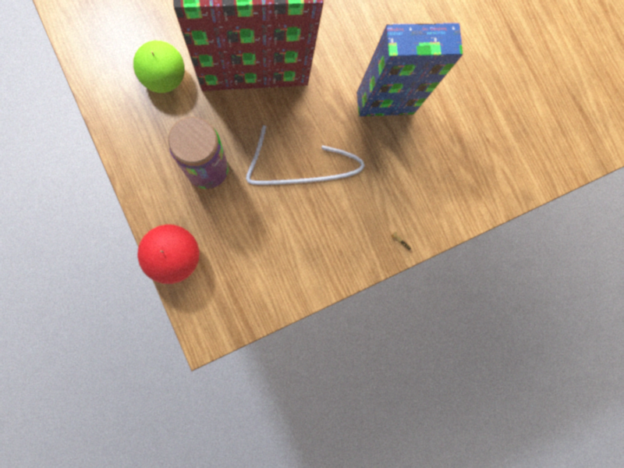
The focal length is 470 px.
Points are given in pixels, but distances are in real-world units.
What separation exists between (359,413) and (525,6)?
1.276m

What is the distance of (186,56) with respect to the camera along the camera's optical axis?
2.413 feet

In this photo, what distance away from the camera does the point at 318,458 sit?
154.2 cm

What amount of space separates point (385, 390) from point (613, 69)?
3.819 ft

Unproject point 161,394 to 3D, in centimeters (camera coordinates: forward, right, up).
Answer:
(152.2, -49.0, -52.3)

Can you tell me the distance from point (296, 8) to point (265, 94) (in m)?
0.213

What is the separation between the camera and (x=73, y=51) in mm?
720

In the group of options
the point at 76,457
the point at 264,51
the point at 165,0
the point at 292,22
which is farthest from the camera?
the point at 76,457

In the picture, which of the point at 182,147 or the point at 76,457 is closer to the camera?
the point at 182,147

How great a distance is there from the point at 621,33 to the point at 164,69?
77.0cm

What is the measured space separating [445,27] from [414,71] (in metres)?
0.062

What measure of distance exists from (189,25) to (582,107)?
647 mm

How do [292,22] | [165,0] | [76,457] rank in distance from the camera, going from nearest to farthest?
[292,22], [165,0], [76,457]

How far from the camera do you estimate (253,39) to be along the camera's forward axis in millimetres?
595

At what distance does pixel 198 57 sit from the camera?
62.6cm

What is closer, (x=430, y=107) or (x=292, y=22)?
(x=292, y=22)

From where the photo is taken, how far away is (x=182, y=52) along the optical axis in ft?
2.413

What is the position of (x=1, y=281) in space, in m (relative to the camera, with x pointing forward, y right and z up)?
(1.519, -1.009, -0.156)

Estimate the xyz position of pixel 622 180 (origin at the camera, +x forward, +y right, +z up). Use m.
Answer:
(1.766, 1.176, 0.202)

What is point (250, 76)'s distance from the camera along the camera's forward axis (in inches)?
27.35

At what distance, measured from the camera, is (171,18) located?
0.741 meters

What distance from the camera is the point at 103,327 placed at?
1.531m
